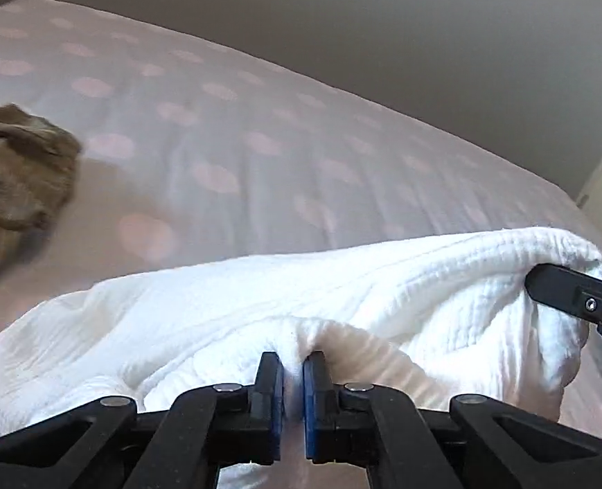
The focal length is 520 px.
How far apart, point to point, are the point at (230, 435) and the point at (152, 43)? Use inches. Answer: about 42.5 in
How far apart, point to point, are the point at (498, 183) and the point at (161, 146)? Use inches. Answer: about 33.6 in
How far apart, point to point, are the point at (267, 25) and the point at (472, 135)? Use inches. Answer: about 39.5 in
What's the depth to the point at (267, 25)? Use inches. Answer: about 73.0 in
Let me know how far beyond the point at (230, 435) the point at (248, 163) sits along the viewing direction. Use inches. Answer: about 25.5 in
Find the distance between the point at (498, 183) and the camera. Use inches. Answer: about 47.1 in
